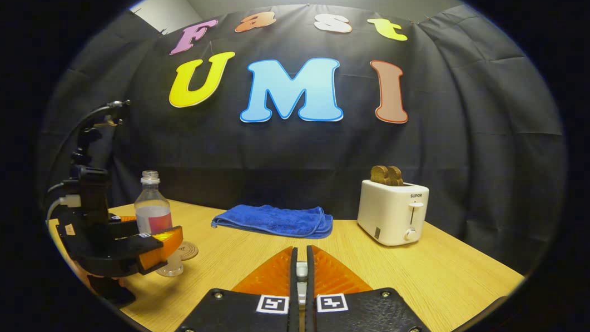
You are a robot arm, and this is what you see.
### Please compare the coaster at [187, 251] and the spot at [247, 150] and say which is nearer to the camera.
The coaster at [187, 251].

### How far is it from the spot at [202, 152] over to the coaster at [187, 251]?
About 42.4 cm.

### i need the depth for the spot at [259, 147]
About 58.5 cm.

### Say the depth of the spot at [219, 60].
About 60.1 cm.

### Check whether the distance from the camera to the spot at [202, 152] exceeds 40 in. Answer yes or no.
No.

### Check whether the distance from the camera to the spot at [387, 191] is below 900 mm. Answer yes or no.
Yes.

